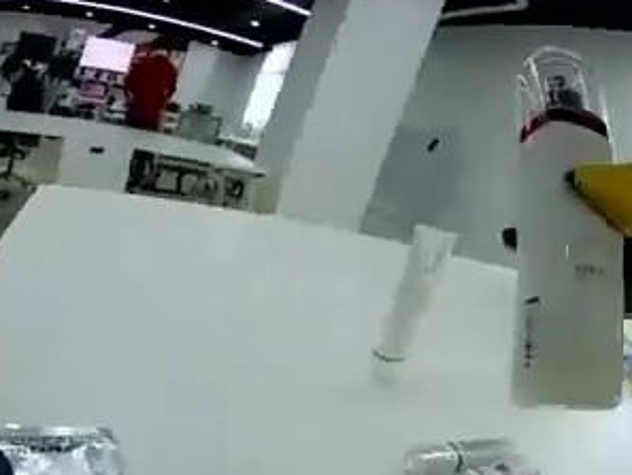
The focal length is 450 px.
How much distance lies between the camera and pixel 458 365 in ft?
2.01

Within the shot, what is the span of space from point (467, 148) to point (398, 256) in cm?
239.8

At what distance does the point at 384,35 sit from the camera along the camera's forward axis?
289.4cm

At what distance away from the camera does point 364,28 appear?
2.84m

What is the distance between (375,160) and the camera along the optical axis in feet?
10.54

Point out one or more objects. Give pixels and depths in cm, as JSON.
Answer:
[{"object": "round white table", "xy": [198, 346], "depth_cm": 46.6}, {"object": "white bottle", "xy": [562, 280], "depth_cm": 14.3}, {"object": "white tube", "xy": [411, 292], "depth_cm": 47.5}]

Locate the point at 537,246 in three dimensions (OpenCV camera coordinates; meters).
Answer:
(0.083, 0.001, 0.155)

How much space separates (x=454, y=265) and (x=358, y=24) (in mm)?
2083

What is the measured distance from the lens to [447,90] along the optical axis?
360.3 cm

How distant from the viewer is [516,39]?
10.348ft

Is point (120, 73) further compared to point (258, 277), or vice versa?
point (120, 73)

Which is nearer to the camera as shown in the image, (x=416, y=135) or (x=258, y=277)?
(x=258, y=277)

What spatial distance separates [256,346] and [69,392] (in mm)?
233

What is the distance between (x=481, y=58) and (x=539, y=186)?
148.23 inches

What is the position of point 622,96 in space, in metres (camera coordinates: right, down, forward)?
(1.957, -1.027, 2.386)

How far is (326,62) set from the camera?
111.51 inches

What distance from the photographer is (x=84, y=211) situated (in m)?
0.83

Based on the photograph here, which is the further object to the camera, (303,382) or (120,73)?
(120,73)
